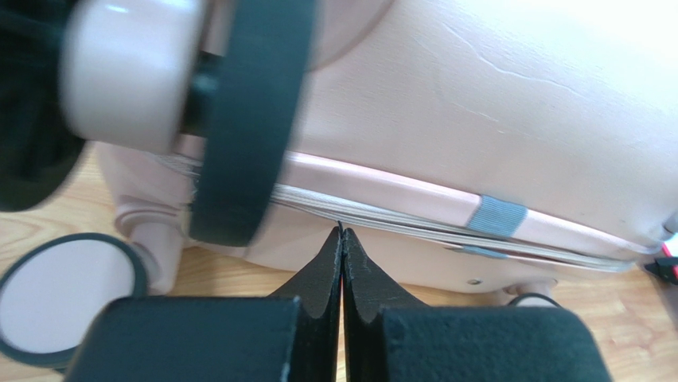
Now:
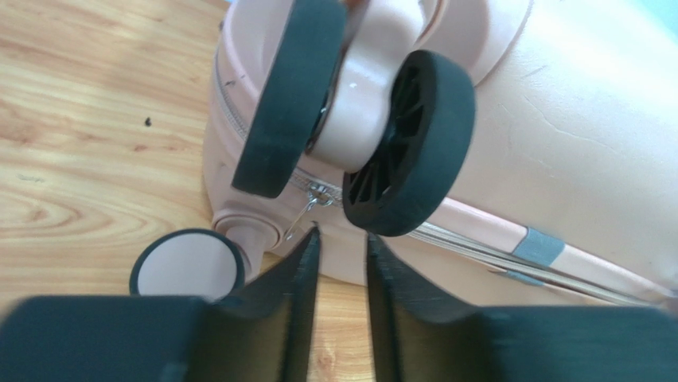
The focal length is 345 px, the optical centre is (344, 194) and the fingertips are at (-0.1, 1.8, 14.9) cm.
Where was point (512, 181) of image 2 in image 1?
[452, 142]
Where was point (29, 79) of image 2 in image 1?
out of view
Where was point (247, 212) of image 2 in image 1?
[148, 207]
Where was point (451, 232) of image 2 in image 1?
[389, 211]
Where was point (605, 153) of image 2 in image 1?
[564, 96]
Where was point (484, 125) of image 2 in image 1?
[400, 70]
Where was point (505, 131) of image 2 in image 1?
[430, 77]
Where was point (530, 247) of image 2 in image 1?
[486, 218]
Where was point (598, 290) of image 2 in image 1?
[569, 255]
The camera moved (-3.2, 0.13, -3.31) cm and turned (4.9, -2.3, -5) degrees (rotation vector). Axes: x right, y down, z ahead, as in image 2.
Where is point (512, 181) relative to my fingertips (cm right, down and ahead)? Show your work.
In image 1: (452, 142)
Lens distortion: small
Without the rotation = (452, 142) rotated by (-4.9, 2.3, 5) degrees = (469, 182)
Disparity in x = 469 - 512 = -43 px
Pixels from centre = 469 - 344 = 125 px
Depth = (focal length * move right - pixels from centre * move ahead) / disparity = (345 * (-3.2) - 125 * (-3.31)) / (-43) = (-1104 - (-413.75)) / (-43) = -690.25 / (-43) = 16.1 cm
Right of the camera = (x - centre x) * depth / focal length = (512 - 344) * 16.1 / 345 = 7.8 cm
Down from the camera = (y - centre y) * depth / focal length = (181 - 194) * 16.1 / 345 = -0.6 cm
From the fingertips = (right, down, depth) - fingertips = (7.8, -0.6, 16.1) - (-0.1, 1.8, 14.9) = (7.9, -2.4, 1.2) cm
Would closing now pinch that exact spot? no
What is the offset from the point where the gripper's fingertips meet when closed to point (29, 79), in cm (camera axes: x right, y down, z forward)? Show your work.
In image 1: out of view, so can't triangulate
Depth: about 24.6 cm
Right of the camera: about -22.8 cm
Down from the camera: about -8.3 cm
From the fingertips = (right, down, depth) - fingertips = (-22.8, -8.3, 24.6) - (-0.1, 1.8, 14.9) = (-22.7, -10.1, 9.7) cm
Would closing now pinch that exact spot? no
